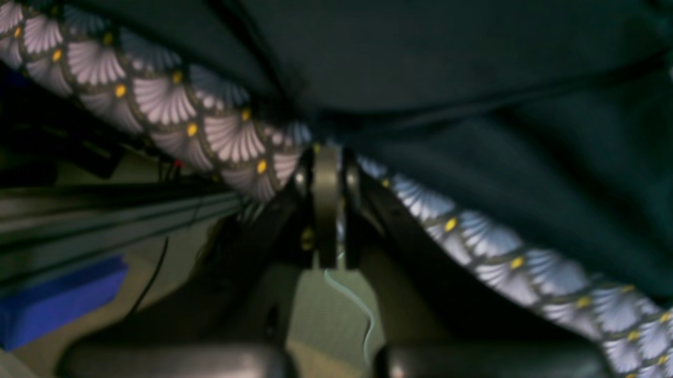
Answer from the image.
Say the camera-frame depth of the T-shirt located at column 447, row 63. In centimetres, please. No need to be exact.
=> From where the picture was taken, the T-shirt located at column 447, row 63 is about 13 centimetres away.
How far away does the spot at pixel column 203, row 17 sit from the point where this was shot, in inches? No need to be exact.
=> The spot at pixel column 203, row 17 is at a depth of 5 inches.
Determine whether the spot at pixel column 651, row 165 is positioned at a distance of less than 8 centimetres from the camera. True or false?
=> False
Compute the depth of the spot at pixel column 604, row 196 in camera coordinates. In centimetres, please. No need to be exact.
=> The camera sees the spot at pixel column 604, row 196 at a depth of 13 centimetres.
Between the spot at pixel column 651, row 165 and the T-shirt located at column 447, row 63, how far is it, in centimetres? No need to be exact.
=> Going straight from the T-shirt located at column 447, row 63 to the spot at pixel column 651, row 165 covers 10 centimetres.
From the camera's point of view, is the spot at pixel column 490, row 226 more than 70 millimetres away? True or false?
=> True
